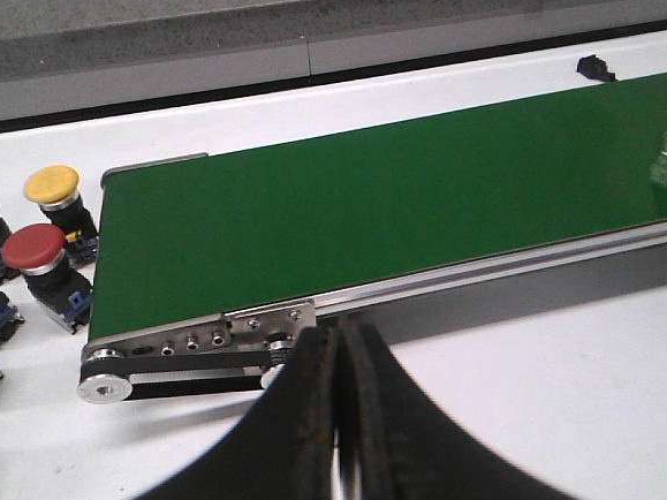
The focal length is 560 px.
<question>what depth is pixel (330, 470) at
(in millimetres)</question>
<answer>82</answer>
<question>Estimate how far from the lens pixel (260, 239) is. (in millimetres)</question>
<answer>365</answer>
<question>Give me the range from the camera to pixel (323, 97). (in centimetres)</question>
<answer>59.1</answer>
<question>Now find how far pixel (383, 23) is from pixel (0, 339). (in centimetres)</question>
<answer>44.0</answer>
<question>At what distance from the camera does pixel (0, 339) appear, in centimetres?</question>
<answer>40.5</answer>
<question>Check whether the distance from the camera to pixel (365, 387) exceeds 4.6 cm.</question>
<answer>yes</answer>
